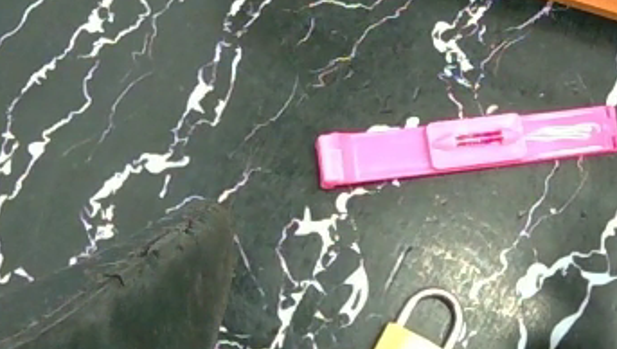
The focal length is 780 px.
Q1. How far apart are the spot at x=279, y=218 and the spot at x=545, y=205 in real space, point to point? Tell me briefly.
A1. Somewhere around 13.6 cm.

Q2. From the viewpoint of this shot, is the spot at x=335, y=186 under 70 cm away?
A2. yep

Q3. Depth estimate for the spot at x=279, y=218, please. Answer in a sentence.
A3. Its depth is about 39.7 cm.

Q4. please estimate depth for the spot at x=540, y=186
Tell me briefly.
A4. 39.5 cm, roughly.

